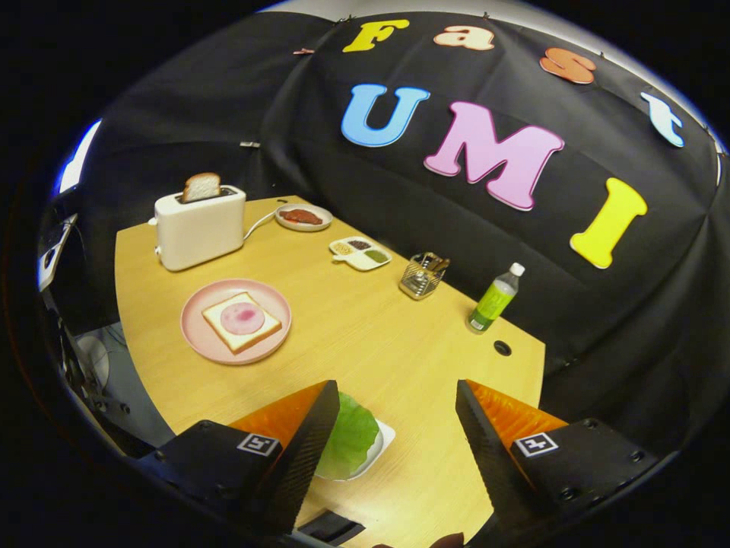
For this image, determine the depth of the pink plate at (196, 335). Roughly is fine.
0.33 meters
which one closer to camera, the green bottle at (493, 301) or pixel (503, 387)?
Pixel (503, 387)
What distance is the white toaster at (198, 227) from the camera at? Roughly is fine.
0.43 meters
